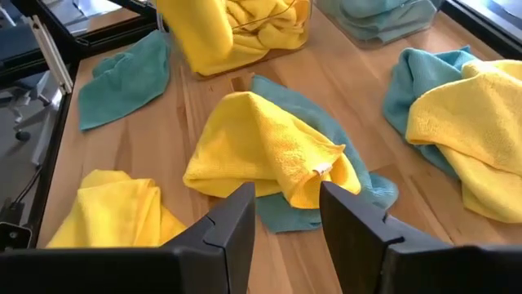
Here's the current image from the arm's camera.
1. How much further along its pointing direction must the tool tip go to reach the level of the yellow microfiber towel seen at <118, 217>? Answer in a sentence.
In the gripper's forward direction, the gap from the tips to the yellow microfiber towel seen at <118, 217> measures 0.175 m.
2. I need to point straight at the yellow microfiber towel seen at <118, 217>. How much left/right, how much up/down? Answer in a sentence.
For a straight-on approach to the yellow microfiber towel seen at <118, 217>, shift the end effector 0.192 m left and 0.138 m down.
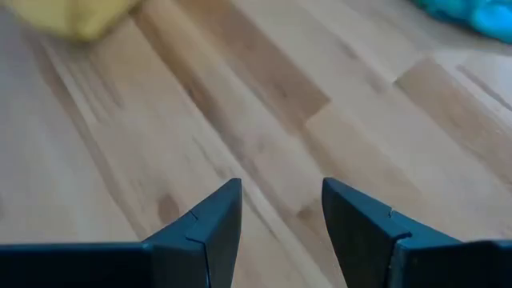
3. How much further along its pointing direction must the tool tip go to reach the level of the yellow towel seen at <77, 19>? Answer in a sentence.
In the gripper's forward direction, the gap from the tips to the yellow towel seen at <77, 19> measures 0.144 m.
4. I need to point straight at the yellow towel seen at <77, 19>. How much left/right, how much up/down? Answer in a sentence.
For a straight-on approach to the yellow towel seen at <77, 19>, shift the end effector 0.166 m left and 0.078 m up.
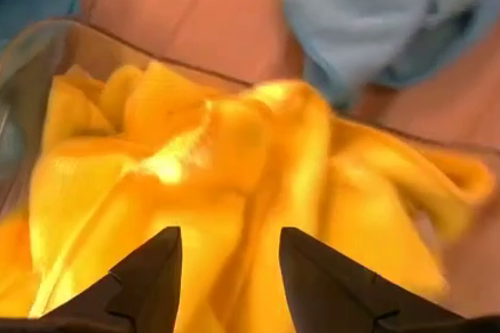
5. How much further along its pointing direction must the tool tip go to reach the level of the towel seen at <383, 25>? Answer in a sentence.
In the gripper's forward direction, the gap from the tips to the towel seen at <383, 25> measures 0.142 m.
6. I need to point straight at the towel seen at <383, 25>. How much left/right, how much up/down? Answer in a sentence.
For a straight-on approach to the towel seen at <383, 25>, shift the end effector 0.098 m right and 0.068 m up.
